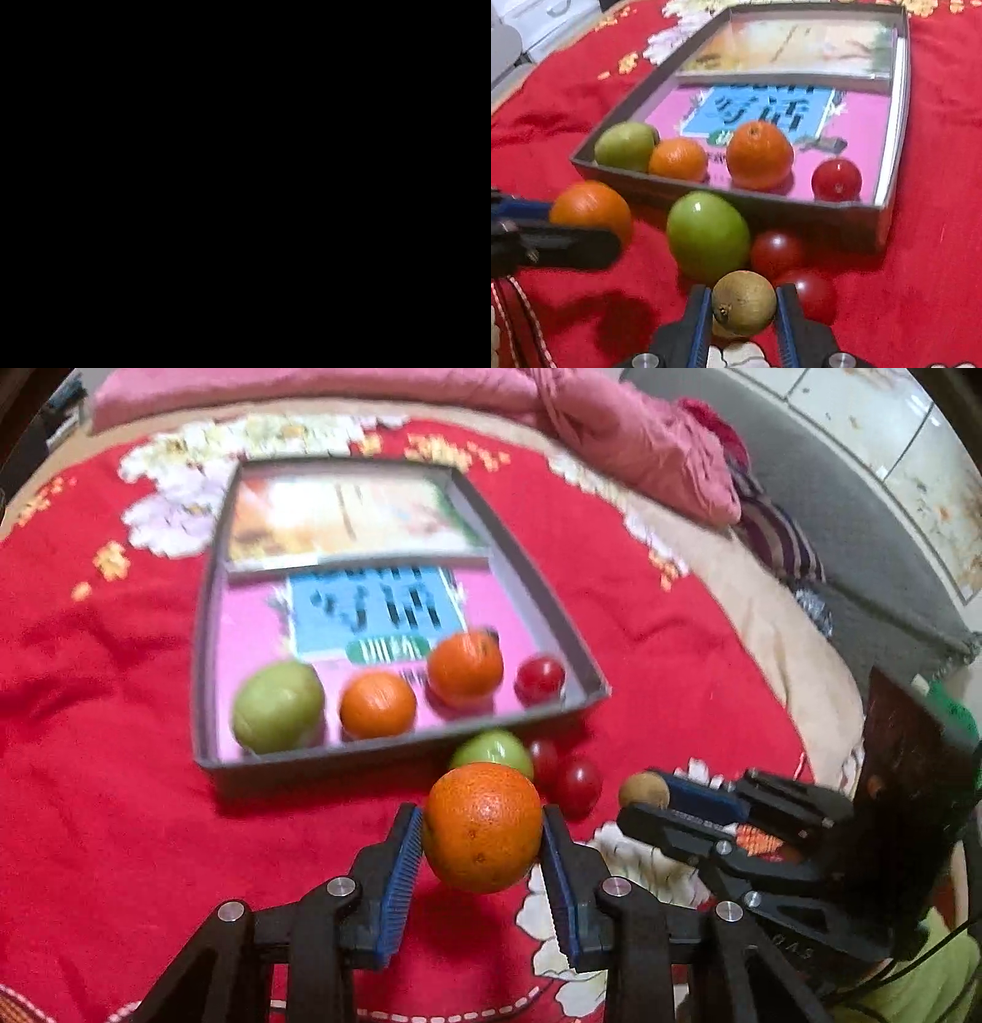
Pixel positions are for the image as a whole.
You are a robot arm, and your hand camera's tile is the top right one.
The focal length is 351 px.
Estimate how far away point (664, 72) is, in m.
0.330
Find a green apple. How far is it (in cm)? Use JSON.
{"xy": [709, 235], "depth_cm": 17.3}
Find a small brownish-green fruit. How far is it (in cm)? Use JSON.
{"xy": [744, 300], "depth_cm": 11.1}
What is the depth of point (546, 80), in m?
0.455
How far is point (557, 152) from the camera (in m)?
0.328
